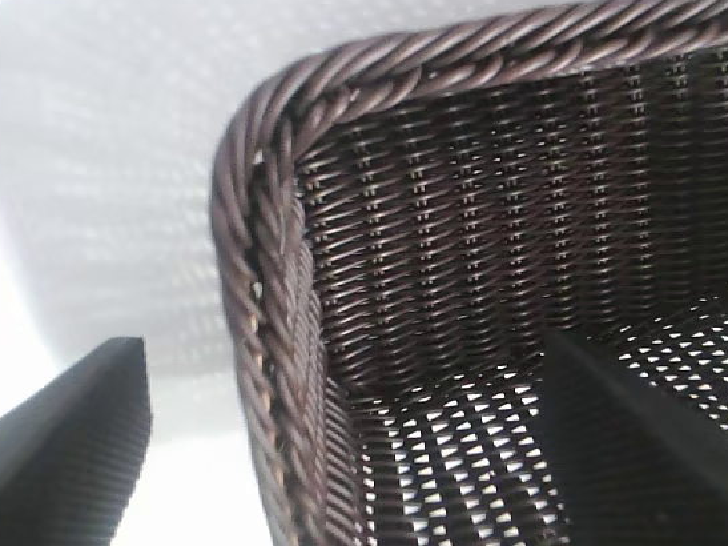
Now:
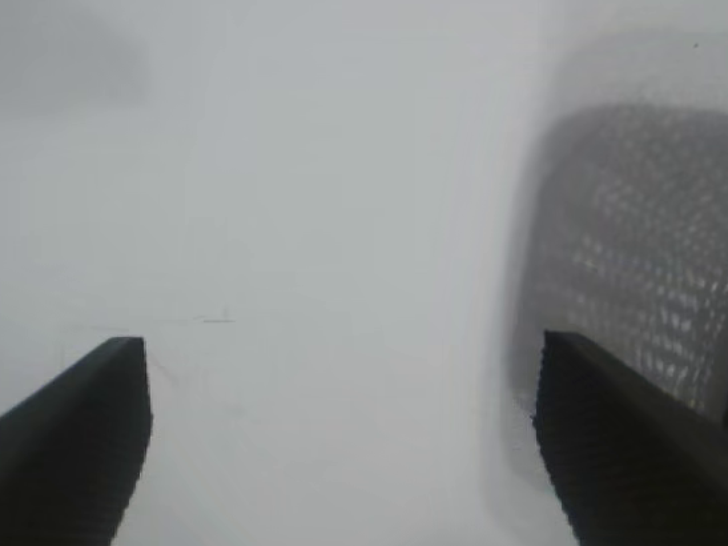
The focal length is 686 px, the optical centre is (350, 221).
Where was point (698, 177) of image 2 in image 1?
[157, 62]
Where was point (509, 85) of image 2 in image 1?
out of view
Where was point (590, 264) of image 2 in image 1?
[78, 193]
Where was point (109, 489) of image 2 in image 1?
on the gripper
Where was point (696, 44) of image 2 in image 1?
out of view
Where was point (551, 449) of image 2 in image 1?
on the gripper
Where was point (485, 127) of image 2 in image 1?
out of view
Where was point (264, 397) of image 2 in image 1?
out of view
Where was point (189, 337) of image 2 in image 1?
out of view
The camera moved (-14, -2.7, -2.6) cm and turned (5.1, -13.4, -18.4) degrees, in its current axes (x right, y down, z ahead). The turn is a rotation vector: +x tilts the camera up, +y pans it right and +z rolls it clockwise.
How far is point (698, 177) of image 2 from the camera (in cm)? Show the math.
Same point in image 1: (157, 62)
Lens distortion: small
Corrected for the turn = (157, 62) rotated by (-5.1, 13.4, 18.4) degrees = (369, 103)
Disparity in x = 369 − 698 = -329 px
Pixels from centre = 369 − 350 = 19 px
Depth = (focal length × move right − pixels from centre × move ahead) / disparity = (686 × (-14) − 19 × (-2.6)) / (-329) = (-9604 − (-49.4)) / (-329) = -9554.6 / (-329) = 29.0 cm
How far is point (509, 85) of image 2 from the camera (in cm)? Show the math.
Same point in image 1: out of view, so can't triangulate
Depth ≈ 28.4 cm
